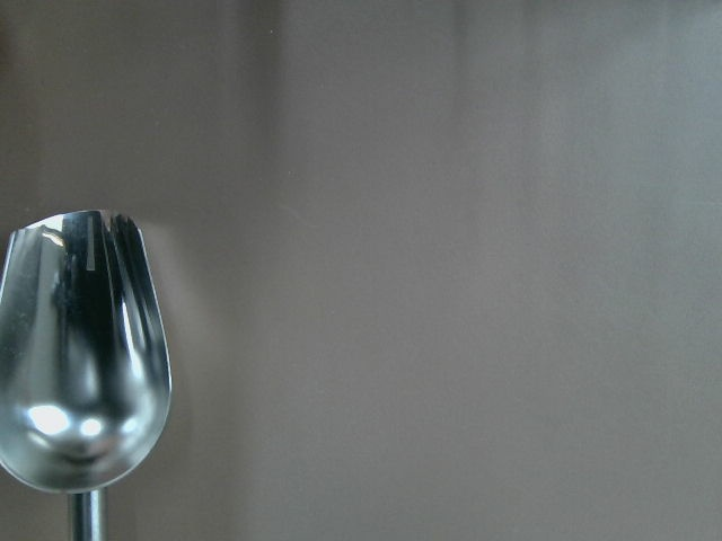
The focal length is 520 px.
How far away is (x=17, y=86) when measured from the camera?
288 mm

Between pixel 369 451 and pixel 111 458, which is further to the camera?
pixel 369 451

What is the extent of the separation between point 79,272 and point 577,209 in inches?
11.09

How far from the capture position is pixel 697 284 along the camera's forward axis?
1.030 ft

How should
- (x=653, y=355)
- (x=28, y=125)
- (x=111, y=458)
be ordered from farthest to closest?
(x=653, y=355) > (x=28, y=125) > (x=111, y=458)

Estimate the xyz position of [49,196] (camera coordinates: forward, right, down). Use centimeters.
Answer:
(29.4, -17.7, -4.1)

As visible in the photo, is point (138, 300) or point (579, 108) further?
point (579, 108)

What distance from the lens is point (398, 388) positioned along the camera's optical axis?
311mm

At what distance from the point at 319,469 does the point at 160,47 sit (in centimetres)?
25.9

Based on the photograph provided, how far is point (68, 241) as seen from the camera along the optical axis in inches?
11.10

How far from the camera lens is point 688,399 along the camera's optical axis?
31.9cm

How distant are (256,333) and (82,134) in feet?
0.485

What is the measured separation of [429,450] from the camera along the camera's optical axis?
1.031 feet

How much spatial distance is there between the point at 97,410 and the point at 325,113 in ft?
0.662

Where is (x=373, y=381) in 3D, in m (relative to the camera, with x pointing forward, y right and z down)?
(0.310, 0.007, 0.067)

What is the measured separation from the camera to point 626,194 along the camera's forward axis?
0.308m

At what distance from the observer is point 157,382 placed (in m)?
0.276

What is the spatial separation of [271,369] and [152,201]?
0.118m

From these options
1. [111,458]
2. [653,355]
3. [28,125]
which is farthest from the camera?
[653,355]

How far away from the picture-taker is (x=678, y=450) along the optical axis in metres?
0.321

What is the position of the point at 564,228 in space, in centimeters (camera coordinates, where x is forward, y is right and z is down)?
(30.8, 11.9, -2.4)

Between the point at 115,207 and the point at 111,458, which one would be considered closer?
the point at 111,458

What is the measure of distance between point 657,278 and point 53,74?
0.367 m
